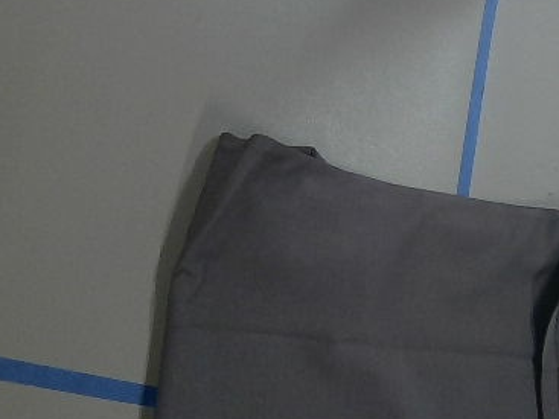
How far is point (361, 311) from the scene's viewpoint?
41.2 centimetres

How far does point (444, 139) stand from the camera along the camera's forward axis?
0.461m

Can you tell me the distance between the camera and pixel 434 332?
1.410 ft

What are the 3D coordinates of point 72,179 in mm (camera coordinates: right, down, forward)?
(-101, -15, 363)

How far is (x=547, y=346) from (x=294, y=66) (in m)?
0.250

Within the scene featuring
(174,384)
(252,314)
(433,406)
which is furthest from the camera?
(433,406)

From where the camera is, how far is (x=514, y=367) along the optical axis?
448 mm

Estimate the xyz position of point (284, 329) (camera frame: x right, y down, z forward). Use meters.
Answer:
(0.003, 0.066, 0.391)

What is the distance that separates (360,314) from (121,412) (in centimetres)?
14.3

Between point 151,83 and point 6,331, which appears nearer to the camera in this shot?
point 6,331

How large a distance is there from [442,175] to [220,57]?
160 mm

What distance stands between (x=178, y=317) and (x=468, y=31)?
28.1 centimetres

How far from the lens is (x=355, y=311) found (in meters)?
0.411

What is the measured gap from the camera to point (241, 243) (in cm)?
39.0

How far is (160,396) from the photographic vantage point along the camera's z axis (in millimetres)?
357

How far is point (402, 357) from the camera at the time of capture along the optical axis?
417 millimetres

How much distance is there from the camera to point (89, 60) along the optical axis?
378 mm

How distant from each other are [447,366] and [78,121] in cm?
25.5

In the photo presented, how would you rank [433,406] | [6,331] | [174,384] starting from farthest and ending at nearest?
1. [433,406]
2. [174,384]
3. [6,331]

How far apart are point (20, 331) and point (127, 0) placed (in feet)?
0.590

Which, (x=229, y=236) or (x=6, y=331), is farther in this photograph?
(x=229, y=236)

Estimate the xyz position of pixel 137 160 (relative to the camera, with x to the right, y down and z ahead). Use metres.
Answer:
(-0.073, -0.025, 0.378)
